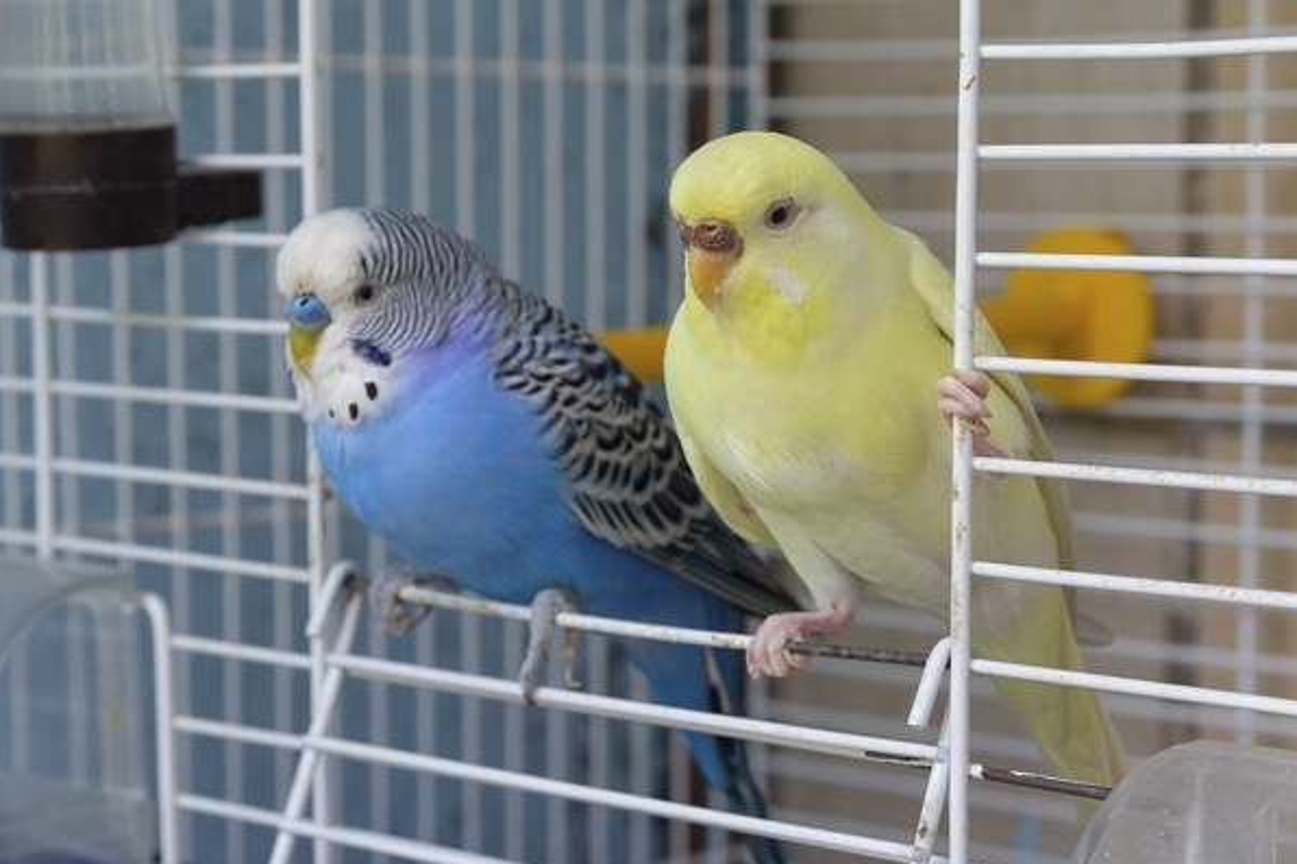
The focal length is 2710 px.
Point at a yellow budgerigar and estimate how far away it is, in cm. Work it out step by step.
Location: (858, 421)
Edges: (693, 155), (1097, 782)
Size in pixels = √((1097 − 693)² + (782 − 155)²) = 746 px
Physical size ≈ 14.7 cm
Distance from the camera = focal length × physical size ÷ size in pixels = 2710 × 14.7 ÷ 746 = 53.4 cm
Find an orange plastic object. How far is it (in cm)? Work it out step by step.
Location: (1076, 316)
Edges: (1063, 229), (1091, 405)
Size in pixels = √((1091 − 1063)² + (405 − 229)²) = 178 px
Physical size ≈ 5.1 cm
Distance from the camera = focal length × physical size ÷ size in pixels = 2710 × 5.1 ÷ 178 = 77.6 cm
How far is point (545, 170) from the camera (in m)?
0.85
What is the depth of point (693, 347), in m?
0.54
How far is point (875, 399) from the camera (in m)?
0.53
